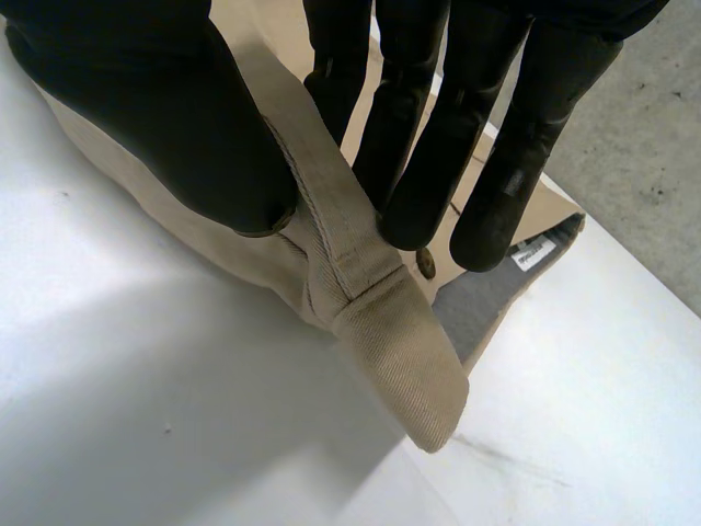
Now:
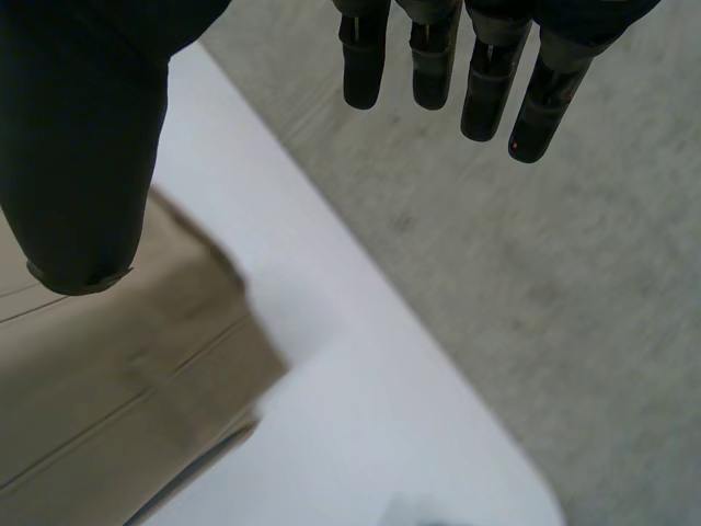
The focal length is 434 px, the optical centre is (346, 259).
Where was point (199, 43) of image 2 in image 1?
hidden
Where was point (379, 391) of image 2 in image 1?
[683, 366]
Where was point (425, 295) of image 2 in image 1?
[688, 271]
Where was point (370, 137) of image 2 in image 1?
[608, 110]
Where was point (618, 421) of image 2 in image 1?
out of view
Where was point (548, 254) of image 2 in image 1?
out of view
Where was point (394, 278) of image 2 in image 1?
[645, 256]
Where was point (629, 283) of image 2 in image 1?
out of view
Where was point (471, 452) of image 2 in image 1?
out of view
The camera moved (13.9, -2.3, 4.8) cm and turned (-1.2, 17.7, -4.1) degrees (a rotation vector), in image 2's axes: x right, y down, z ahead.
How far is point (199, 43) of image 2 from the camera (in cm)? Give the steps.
Match in image 1: hidden, so can't triangulate
Estimated depth: about 66.1 cm
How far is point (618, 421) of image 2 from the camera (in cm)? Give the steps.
Match in image 1: out of view, so can't triangulate
Estimated depth: about 54.3 cm
